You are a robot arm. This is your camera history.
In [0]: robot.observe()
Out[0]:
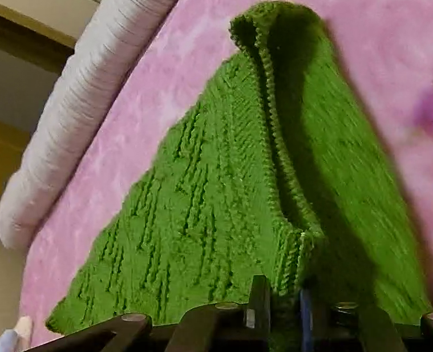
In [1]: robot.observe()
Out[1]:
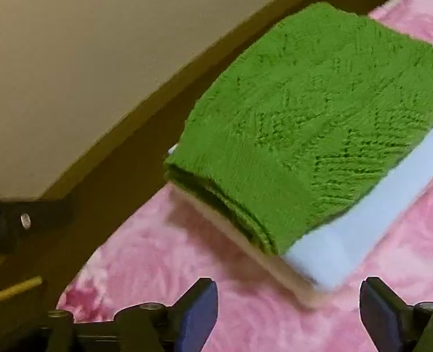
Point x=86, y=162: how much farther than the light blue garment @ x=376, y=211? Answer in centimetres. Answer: About 96.9cm.
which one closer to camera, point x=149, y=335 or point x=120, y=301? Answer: Point x=149, y=335 is closer.
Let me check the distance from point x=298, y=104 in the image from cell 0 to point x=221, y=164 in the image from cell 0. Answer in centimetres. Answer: Best guess: 5.5cm.
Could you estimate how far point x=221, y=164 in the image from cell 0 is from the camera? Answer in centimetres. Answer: I'd estimate 24.5cm.
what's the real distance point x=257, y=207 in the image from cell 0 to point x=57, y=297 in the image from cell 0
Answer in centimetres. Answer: My estimate is 63.7cm.
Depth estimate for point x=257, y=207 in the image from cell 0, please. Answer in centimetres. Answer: 19.8cm from the camera.
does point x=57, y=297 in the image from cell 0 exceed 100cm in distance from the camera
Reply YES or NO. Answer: NO
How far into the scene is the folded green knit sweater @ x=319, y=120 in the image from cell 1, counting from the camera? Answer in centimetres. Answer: Roughly 35.6cm.
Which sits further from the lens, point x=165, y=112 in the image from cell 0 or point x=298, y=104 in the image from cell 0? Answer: Point x=165, y=112 in the image from cell 0.
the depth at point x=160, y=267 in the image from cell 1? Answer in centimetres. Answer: The camera is 46.9cm from point x=160, y=267 in the image from cell 1.
